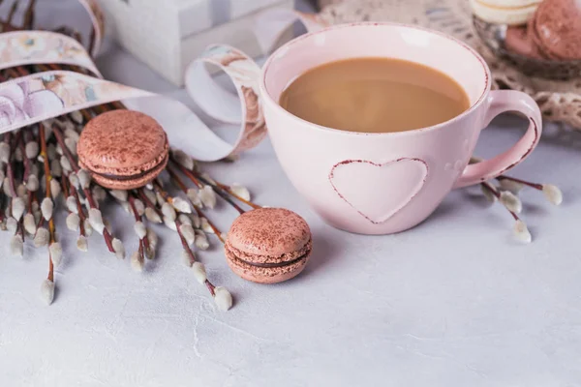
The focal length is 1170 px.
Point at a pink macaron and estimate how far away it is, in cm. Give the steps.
Location: (123, 149)
Opposite edges: (76, 147), (168, 150)
Span in the image = √((168 − 76)² + (150 − 147)²) = 92 px
Real span ≈ 4.6 cm
Distance from the camera = focal length × real span ÷ span in the image = 1170 × 4.6 ÷ 92 = 58.5 cm
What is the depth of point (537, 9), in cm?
61.8
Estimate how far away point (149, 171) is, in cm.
58.2
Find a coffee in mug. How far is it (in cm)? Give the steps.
Location: (375, 96)
Opposite edges: (282, 94), (468, 98)
Span in the image = √((468 − 282)² + (98 − 94)²) = 186 px
Real span ≈ 9.1 cm
Distance from the camera = focal length × real span ÷ span in the image = 1170 × 9.1 ÷ 186 = 57.2 cm
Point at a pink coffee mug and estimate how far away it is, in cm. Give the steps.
Location: (388, 159)
Opposite edges: (268, 132), (539, 132)
Span in the image = 539 − 268 = 271 px
Real span ≈ 12.8 cm
Distance from the camera = focal length × real span ÷ span in the image = 1170 × 12.8 ÷ 271 = 55.3 cm
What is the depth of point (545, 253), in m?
0.56
